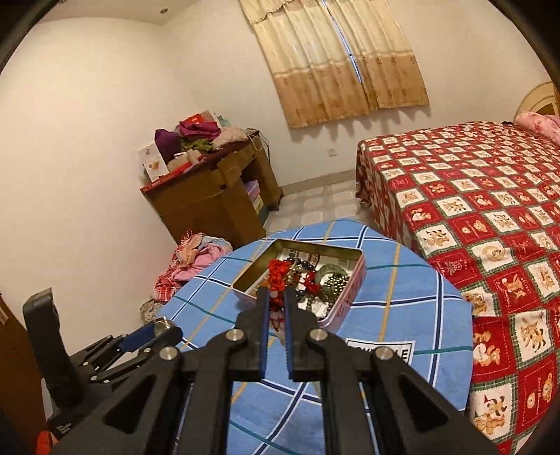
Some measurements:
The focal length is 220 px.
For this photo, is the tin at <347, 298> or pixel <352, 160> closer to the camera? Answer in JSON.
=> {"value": "tin at <347, 298>"}
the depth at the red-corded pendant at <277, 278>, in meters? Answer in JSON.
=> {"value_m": 0.12}
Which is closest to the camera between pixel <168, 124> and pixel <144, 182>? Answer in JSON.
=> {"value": "pixel <144, 182>"}
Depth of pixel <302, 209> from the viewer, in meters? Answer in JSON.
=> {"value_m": 2.01}
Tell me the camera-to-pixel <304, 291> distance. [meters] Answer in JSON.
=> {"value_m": 0.35}
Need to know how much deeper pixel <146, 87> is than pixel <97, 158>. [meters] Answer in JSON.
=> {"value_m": 0.36}
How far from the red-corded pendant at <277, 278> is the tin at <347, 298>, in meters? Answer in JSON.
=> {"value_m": 0.21}
